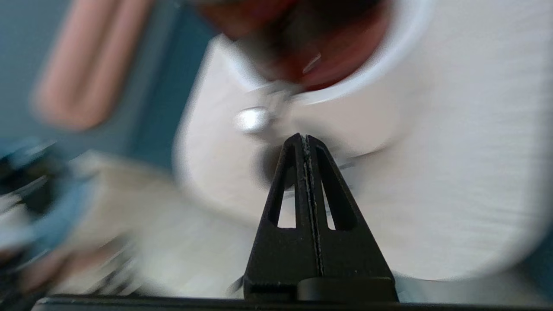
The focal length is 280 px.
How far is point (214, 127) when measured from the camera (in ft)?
2.000

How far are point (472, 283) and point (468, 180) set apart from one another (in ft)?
0.452

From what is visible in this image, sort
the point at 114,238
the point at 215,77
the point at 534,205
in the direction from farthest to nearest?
1. the point at 114,238
2. the point at 215,77
3. the point at 534,205

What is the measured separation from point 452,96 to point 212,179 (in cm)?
45.9

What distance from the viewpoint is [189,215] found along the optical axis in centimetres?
163.8

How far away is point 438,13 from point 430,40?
0.155ft

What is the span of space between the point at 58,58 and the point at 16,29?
0.115 m

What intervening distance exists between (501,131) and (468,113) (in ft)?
0.161

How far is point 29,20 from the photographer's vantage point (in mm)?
847

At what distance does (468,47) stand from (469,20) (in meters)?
0.046

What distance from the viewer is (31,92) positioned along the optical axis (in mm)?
902

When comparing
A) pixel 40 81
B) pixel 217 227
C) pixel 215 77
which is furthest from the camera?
pixel 217 227

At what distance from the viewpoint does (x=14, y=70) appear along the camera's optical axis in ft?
2.808

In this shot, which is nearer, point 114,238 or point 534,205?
point 534,205

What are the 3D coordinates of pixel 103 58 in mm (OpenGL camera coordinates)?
(-637, 355, -996)

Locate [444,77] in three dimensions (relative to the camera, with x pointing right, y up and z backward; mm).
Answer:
(259, 125, -436)

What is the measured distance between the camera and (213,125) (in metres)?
0.614

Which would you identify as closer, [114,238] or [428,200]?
[428,200]

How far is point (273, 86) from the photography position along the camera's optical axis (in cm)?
27.8

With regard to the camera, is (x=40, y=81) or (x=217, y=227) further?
(x=217, y=227)

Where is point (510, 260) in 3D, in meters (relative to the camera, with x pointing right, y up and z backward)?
(0.296, -0.134, -0.355)

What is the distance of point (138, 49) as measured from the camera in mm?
1100

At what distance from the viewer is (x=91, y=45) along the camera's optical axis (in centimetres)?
95.2
